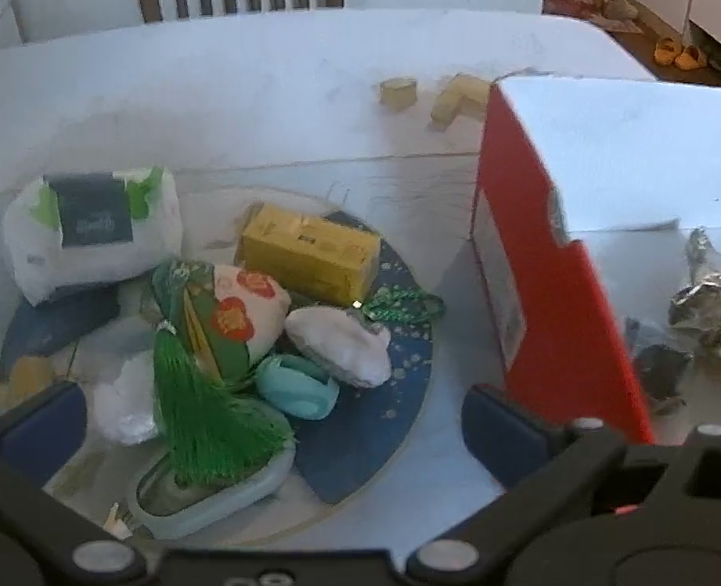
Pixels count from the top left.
Estimate how far point (326,328) lies from point (658,315) in the physical scene. Measure in meters. Format: JSON
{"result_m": 0.201}

what is distance of point (117,352) to the camera
Measure in meters. Format: JSON
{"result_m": 0.299}

What distance is point (326,328) from the camera at, in meters? Format: JSON
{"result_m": 0.267}

Which of point (658,315) or point (142,159) is the shorter distance from the camera? Format: JSON
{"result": "point (658,315)"}

Find the depth of point (0,4). Measure in meters. Format: JSON
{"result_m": 0.992}

